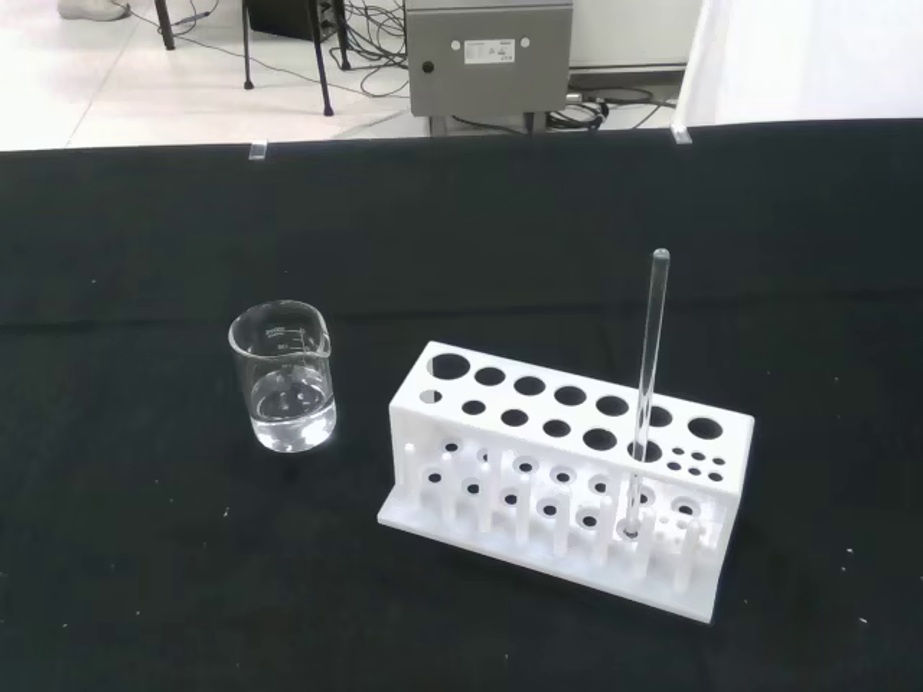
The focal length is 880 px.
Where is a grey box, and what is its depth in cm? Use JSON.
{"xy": [463, 42], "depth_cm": 243.5}
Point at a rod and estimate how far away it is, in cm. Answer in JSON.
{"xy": [661, 255], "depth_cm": 42.9}
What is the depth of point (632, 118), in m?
2.779
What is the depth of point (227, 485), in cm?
64.7
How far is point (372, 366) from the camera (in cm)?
74.4
